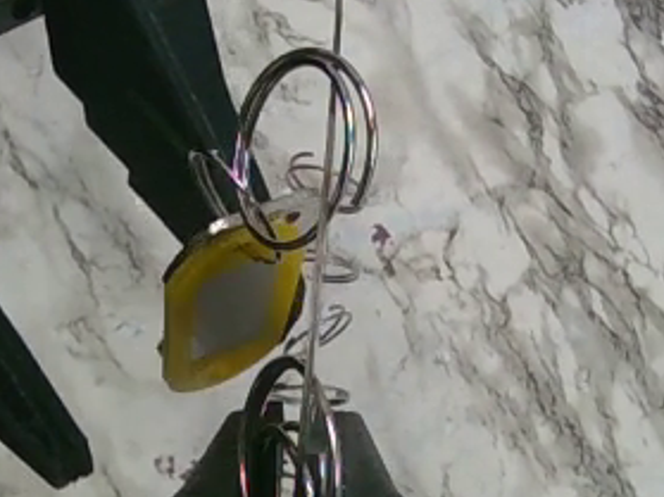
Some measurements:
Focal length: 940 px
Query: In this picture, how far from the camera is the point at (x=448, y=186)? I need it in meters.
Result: 0.443 meters
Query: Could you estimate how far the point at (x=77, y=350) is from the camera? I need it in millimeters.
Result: 386 millimeters
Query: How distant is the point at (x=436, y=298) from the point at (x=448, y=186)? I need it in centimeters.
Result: 5.5 centimeters
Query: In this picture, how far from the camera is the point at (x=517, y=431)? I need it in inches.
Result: 16.3 inches
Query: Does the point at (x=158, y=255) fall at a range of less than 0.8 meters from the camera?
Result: Yes
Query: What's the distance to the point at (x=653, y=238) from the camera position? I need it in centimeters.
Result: 45.7 centimeters
